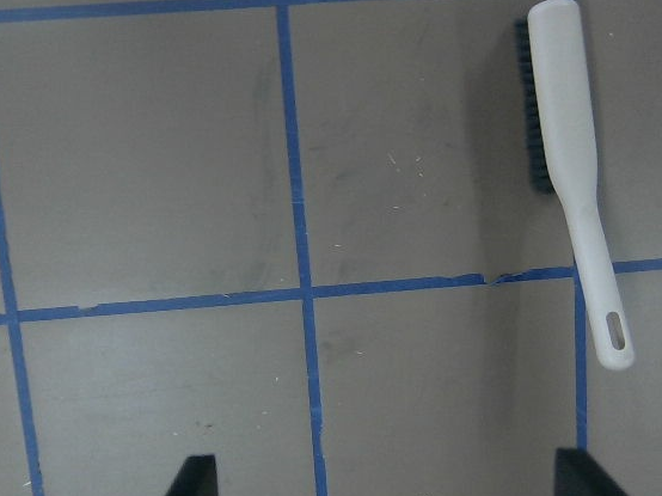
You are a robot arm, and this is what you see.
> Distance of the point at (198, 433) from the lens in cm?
47.6
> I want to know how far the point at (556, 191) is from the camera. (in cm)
42.7
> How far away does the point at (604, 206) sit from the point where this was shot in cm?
47.1
